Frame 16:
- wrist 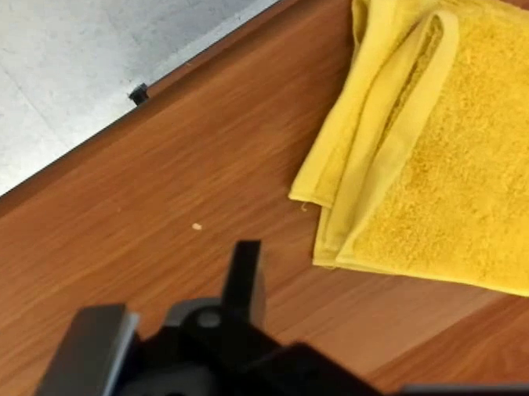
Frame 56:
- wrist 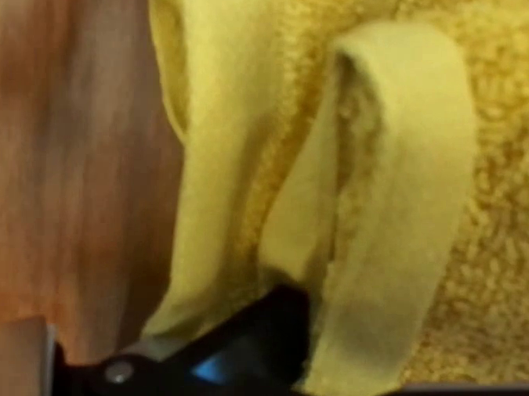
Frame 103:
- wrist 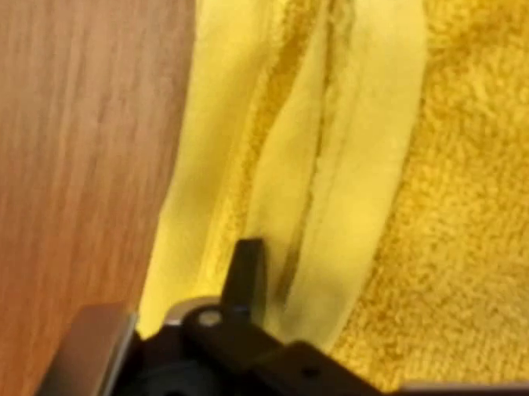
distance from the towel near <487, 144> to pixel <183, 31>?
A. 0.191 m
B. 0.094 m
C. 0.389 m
B. 0.094 m
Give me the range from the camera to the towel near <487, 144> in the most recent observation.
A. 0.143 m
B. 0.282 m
A. 0.143 m
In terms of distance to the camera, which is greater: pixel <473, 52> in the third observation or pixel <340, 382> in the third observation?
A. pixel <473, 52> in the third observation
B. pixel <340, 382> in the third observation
A. pixel <473, 52> in the third observation
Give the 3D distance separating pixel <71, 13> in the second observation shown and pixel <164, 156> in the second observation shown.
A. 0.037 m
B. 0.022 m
A. 0.037 m
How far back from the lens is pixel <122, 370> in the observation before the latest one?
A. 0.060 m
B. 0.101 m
B. 0.101 m
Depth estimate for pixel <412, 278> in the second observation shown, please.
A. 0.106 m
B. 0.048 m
A. 0.106 m
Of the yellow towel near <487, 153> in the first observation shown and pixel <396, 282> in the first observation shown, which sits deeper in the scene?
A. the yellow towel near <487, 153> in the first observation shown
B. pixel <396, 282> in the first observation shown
B. pixel <396, 282> in the first observation shown
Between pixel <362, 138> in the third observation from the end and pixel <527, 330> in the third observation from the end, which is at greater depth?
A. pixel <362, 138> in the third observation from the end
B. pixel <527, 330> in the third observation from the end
B. pixel <527, 330> in the third observation from the end
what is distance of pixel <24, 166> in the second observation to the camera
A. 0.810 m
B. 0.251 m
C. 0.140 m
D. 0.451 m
C. 0.140 m
